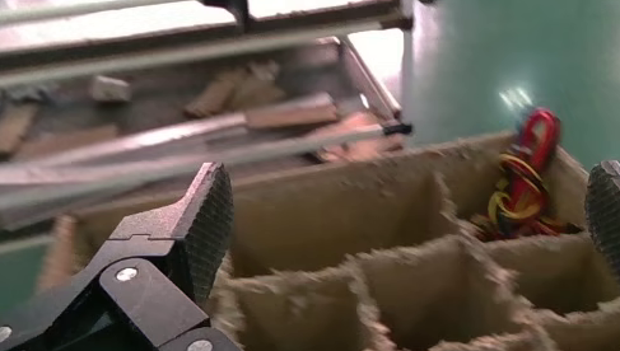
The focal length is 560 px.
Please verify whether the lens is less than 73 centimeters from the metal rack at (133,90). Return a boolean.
false
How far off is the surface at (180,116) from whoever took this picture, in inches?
Looks like 61.4 inches.
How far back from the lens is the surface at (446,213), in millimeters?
Looks like 473 millimeters.
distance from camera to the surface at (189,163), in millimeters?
That's 1312 millimeters.
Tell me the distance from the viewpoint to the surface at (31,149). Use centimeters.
Close to 147.8 centimeters.
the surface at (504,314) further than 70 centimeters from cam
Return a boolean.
false
